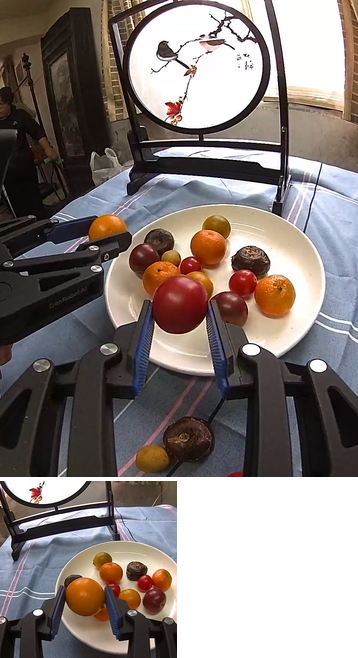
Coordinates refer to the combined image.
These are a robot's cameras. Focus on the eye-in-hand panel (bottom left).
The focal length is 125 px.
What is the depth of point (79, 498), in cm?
98.1
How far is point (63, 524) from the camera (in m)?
0.395
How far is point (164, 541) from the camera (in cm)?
33.8
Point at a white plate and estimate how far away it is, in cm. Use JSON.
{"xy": [176, 567], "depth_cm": 21.2}
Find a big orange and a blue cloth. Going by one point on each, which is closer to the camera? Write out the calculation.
Big orange: at (85, 596), depth ≈ 10.3 cm
Blue cloth: at (0, 570), depth ≈ 32.7 cm
Compare the depths: 10.3 < 32.7
Closer: big orange
